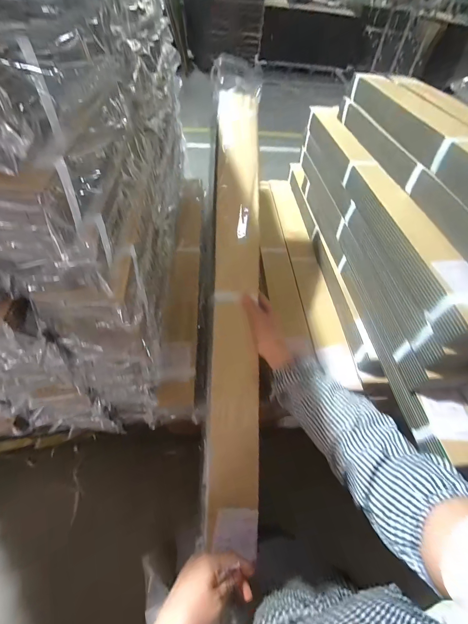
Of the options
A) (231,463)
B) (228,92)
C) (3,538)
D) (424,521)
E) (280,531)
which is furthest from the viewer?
(3,538)

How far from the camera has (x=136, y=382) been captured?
1.498 ft

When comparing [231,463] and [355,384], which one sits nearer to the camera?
[231,463]

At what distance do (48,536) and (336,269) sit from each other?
5.531ft

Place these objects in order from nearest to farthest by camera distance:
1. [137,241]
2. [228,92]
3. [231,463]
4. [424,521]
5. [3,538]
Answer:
[424,521] → [137,241] → [231,463] → [228,92] → [3,538]

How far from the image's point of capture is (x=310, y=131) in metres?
0.988

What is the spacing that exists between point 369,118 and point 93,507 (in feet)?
6.129

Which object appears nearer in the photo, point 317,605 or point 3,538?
point 317,605

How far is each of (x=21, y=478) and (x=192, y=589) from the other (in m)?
1.325

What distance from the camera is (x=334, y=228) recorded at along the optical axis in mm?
819

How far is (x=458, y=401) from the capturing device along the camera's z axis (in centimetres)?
52.4

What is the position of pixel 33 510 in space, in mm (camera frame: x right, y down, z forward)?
(-912, 903, 1249)

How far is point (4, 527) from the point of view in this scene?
3.914ft

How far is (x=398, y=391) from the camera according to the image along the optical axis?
22.17 inches

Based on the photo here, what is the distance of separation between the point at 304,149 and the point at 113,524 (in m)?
1.873

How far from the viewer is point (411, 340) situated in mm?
514

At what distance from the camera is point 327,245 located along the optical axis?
876 mm

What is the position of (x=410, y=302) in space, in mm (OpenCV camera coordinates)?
(333, -18, 517)

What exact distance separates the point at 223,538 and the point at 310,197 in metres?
1.023

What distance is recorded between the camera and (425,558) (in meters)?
0.255

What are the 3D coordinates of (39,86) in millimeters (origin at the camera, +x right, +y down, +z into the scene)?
(-158, -184, 223)

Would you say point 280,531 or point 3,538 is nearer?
point 280,531

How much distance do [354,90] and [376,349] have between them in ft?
2.646
